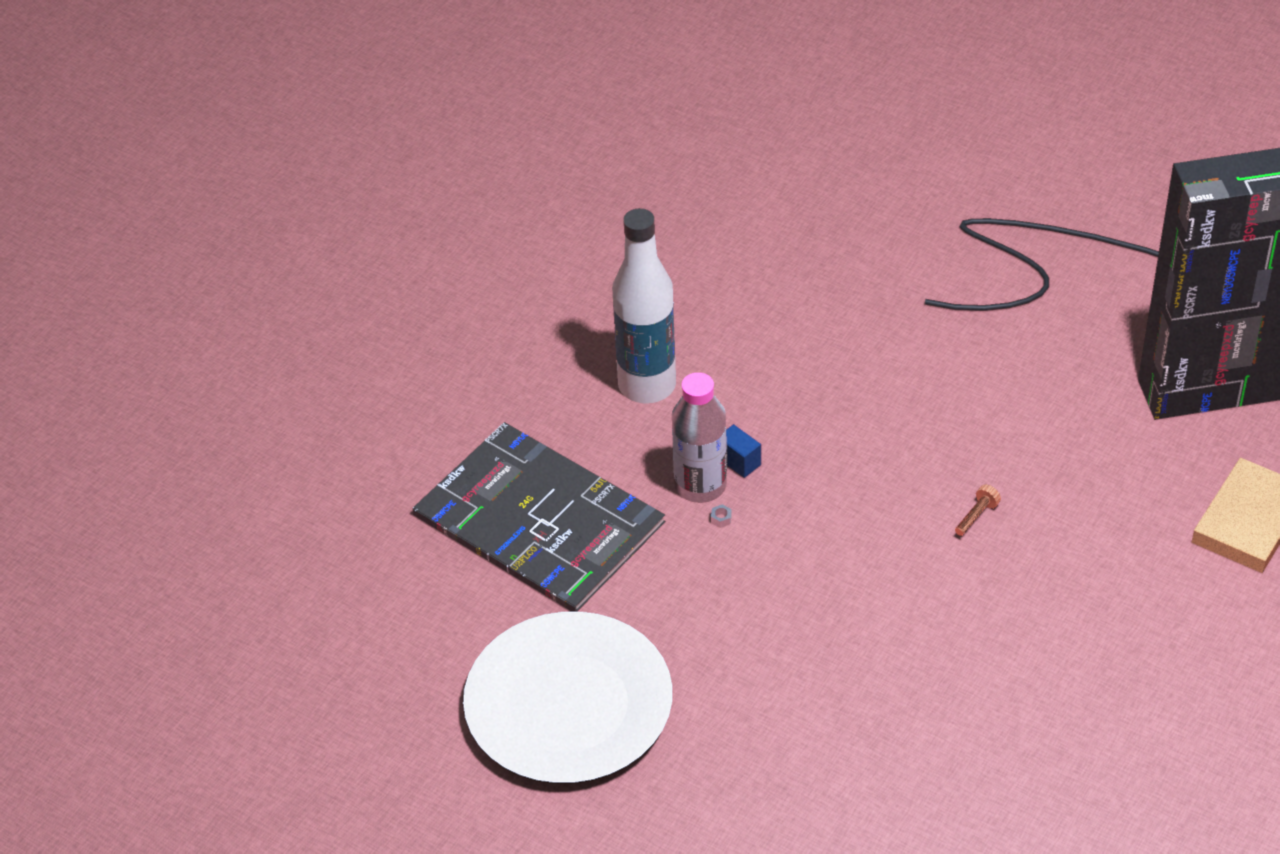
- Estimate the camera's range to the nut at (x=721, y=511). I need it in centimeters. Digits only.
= 248
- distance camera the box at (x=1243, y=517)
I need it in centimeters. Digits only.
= 243
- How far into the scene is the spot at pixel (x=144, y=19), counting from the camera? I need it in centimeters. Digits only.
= 303
